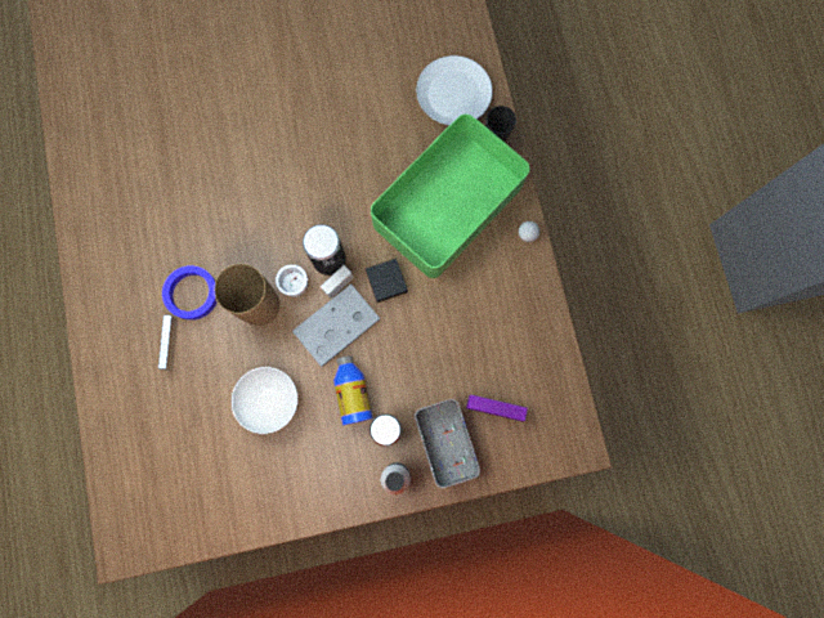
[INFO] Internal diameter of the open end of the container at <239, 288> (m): 0.09
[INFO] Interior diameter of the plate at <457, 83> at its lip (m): 0.15
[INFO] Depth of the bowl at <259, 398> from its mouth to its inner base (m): 0.05
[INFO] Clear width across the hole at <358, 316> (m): 0.02
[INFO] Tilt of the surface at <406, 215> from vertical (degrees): 90
